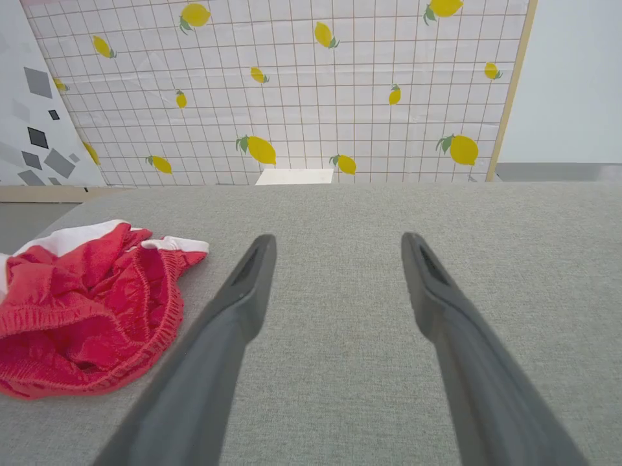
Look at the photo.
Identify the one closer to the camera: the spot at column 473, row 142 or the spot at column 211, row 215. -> the spot at column 211, row 215
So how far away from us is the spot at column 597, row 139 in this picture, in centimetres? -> 89.3 centimeters
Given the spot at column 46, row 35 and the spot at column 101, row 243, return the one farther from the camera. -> the spot at column 46, row 35
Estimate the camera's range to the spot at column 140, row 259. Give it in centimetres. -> 25.4 centimeters
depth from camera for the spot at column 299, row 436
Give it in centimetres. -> 18.8 centimeters
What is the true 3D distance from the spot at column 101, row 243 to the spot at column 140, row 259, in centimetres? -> 5.0 centimeters
